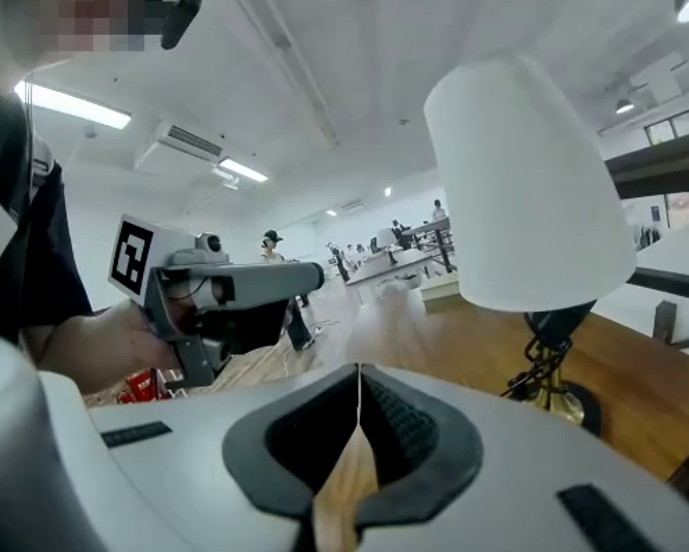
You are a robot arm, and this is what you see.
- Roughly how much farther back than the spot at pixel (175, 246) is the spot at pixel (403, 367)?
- The additional distance from the camera to the spot at pixel (403, 367), beyond the spot at pixel (175, 246), is 291 millimetres.
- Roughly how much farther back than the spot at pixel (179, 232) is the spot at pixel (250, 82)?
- The additional distance from the camera to the spot at pixel (250, 82), beyond the spot at pixel (179, 232), is 1804 millimetres.
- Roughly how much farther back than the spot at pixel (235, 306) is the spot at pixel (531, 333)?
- The additional distance from the camera to the spot at pixel (531, 333), beyond the spot at pixel (235, 306), is 177 millimetres.
